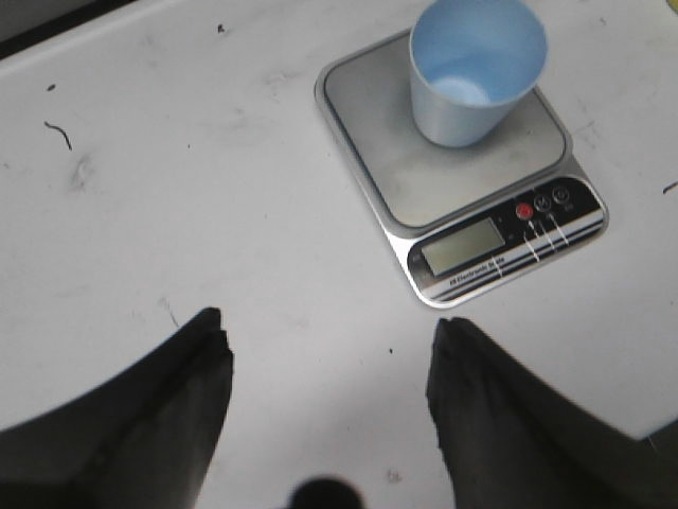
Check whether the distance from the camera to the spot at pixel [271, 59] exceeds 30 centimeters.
yes
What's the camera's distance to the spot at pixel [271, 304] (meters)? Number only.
0.374
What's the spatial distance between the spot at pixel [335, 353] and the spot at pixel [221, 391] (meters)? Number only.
0.254
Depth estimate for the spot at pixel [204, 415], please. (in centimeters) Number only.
10.3
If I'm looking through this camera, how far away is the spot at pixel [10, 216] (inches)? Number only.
15.8
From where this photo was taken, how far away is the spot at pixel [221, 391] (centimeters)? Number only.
11.4
